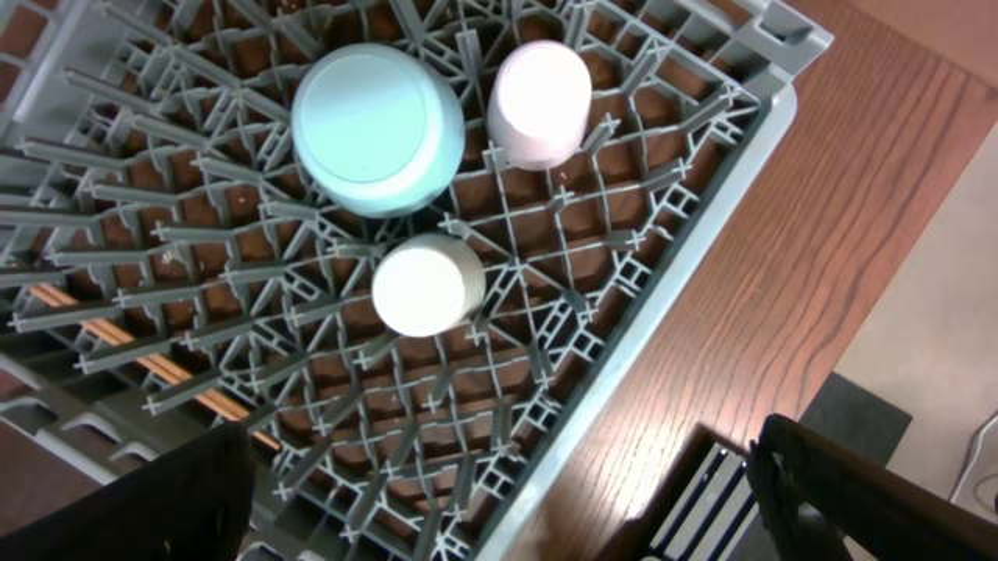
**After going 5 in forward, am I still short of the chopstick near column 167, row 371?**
Yes.

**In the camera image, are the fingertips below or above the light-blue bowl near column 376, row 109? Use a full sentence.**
The fingertips appear below the light-blue bowl near column 376, row 109 in the camera image.

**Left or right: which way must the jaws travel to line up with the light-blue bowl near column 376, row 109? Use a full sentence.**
Relative to the end effector, the light-blue bowl near column 376, row 109 falls on the left.

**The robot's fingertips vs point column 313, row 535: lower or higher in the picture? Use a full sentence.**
In the picture, the robot's fingertips appear higher than point column 313, row 535.

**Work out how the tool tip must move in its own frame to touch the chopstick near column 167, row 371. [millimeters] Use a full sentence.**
The TCP reaches the chopstick near column 167, row 371 after a tool-frame translation of 271 mm to the left, 171 mm down and 270 mm forward.

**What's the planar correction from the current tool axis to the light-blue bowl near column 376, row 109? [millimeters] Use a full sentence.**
The alignment correction needed for the light-blue bowl near column 376, row 109 in the gripper's frame is 76 mm to the left and 35 mm up.

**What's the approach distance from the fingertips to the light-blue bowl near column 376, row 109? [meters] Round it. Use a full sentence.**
The forward distance from the fingertips along the gripper's pointing direction to the light-blue bowl near column 376, row 109 is 0.26 m.

